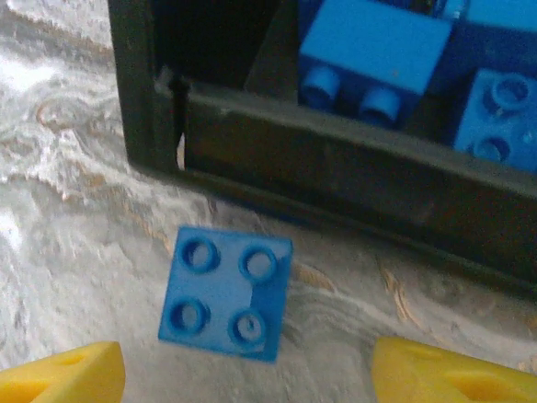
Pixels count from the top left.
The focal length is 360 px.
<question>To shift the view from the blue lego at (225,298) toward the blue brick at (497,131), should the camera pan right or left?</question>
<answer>right</answer>
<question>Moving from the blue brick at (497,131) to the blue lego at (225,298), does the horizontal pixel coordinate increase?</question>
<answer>no</answer>
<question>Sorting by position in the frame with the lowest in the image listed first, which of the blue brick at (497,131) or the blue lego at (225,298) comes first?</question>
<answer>the blue lego</answer>
